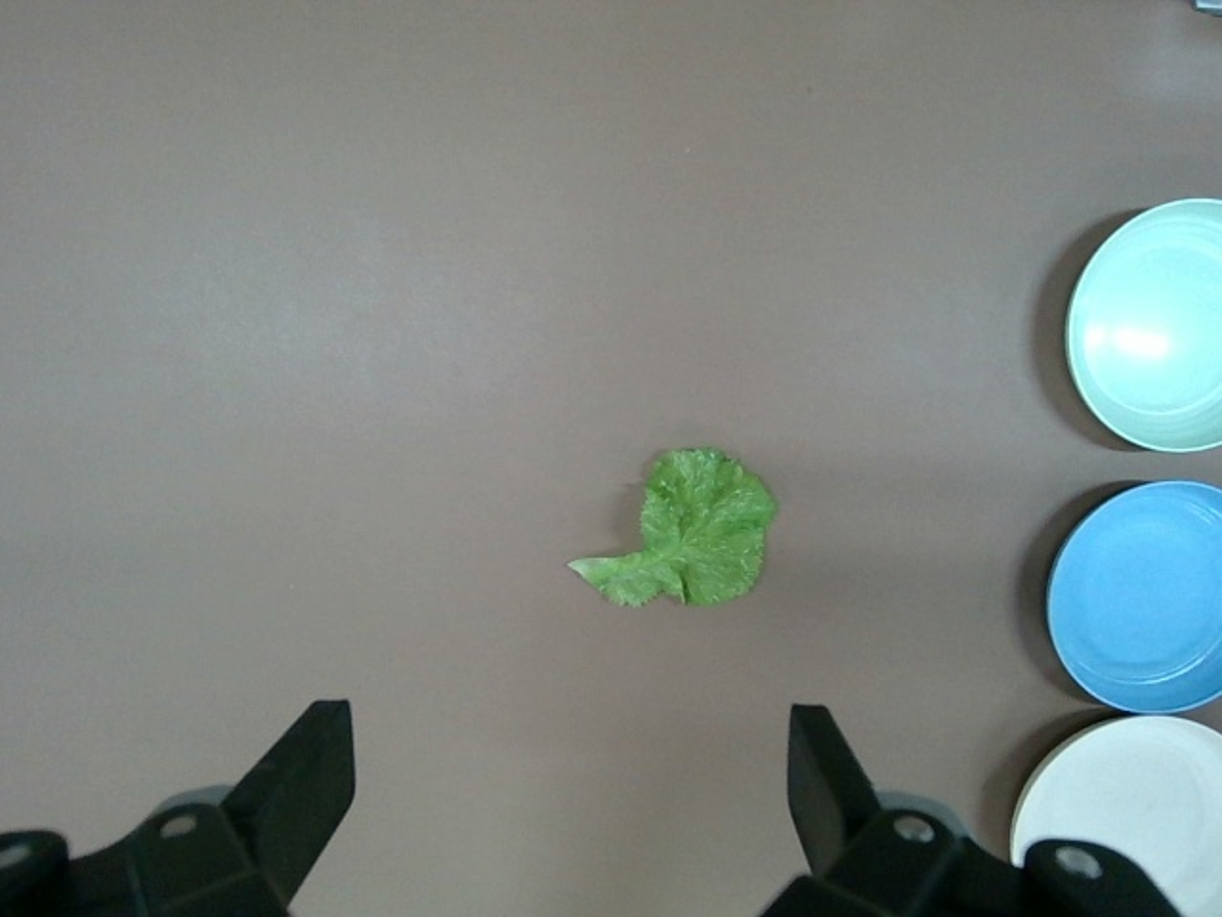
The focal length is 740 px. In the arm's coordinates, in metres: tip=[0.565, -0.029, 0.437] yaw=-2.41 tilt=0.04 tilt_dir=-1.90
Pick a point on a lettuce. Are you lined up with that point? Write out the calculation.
Lettuce: pixel (707, 516)
Where the gripper would land: (585, 506)
Gap right in the picture ≈ 0.099 m
Gap up in the picture ≈ -0.010 m
Picture right, in the arm's axes = (cos(yaw), sin(yaw)) = (cos(-2.41), sin(-2.41)) = (-0.744, -0.668)
Picture up, in the arm's axes = (-sin(yaw), cos(yaw)) = (0.668, -0.744)
Move = gap right × picture right + gap up × picture up = 0.099 × (-0.744, -0.668) + (-0.010) × (0.668, -0.744) = (-0.080, -0.059) m
Target = tip + move = (0.565, -0.029) + (-0.080, -0.059) = (0.485, -0.088) m
Distance to move = √((-0.080)² + (-0.059)²) = 0.099 m
Lined up (within 0.02 m)? 0.099 ≥ 0.02, so no
